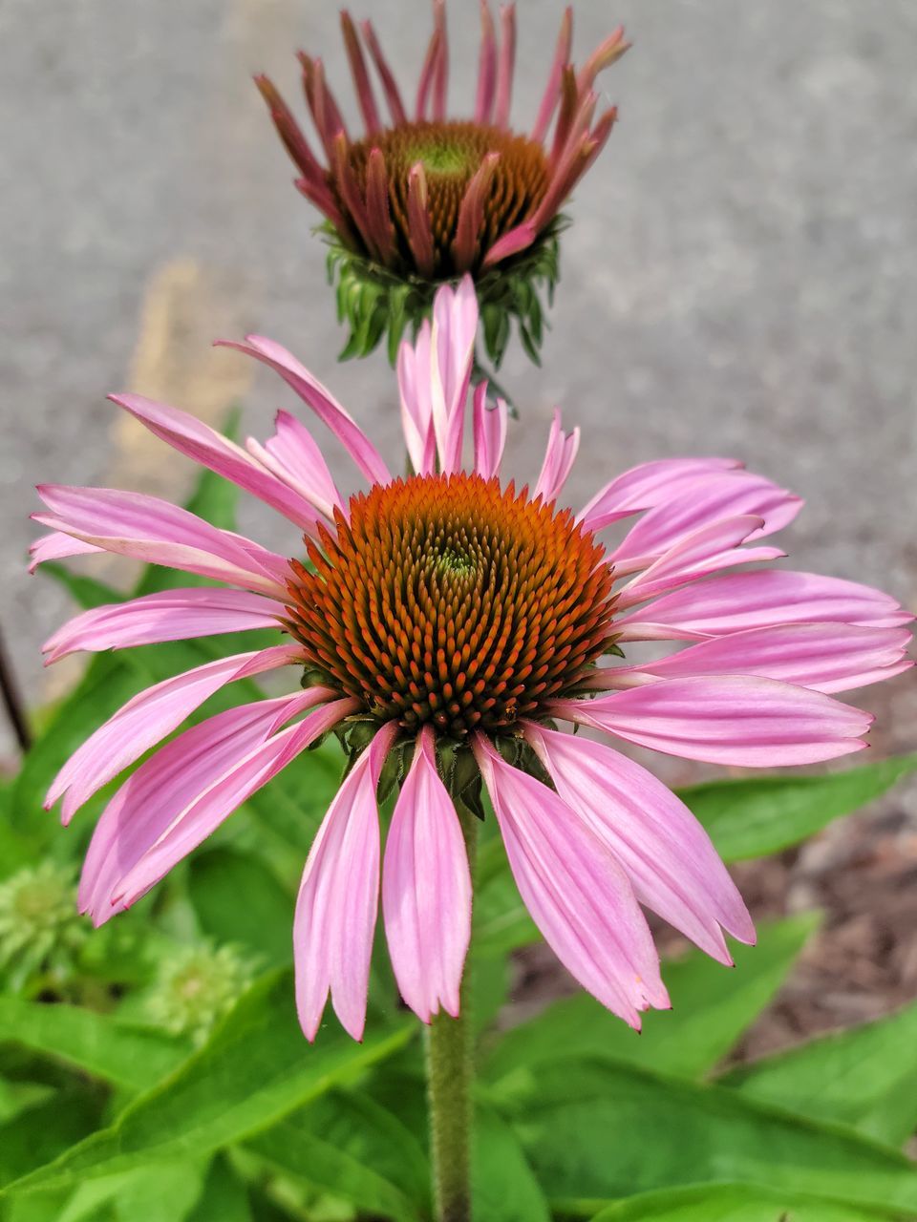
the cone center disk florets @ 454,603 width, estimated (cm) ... 4
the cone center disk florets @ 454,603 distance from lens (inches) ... 8
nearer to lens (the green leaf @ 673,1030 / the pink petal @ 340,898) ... pink petal
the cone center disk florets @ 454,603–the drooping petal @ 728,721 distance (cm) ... 4
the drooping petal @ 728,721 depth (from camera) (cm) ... 19
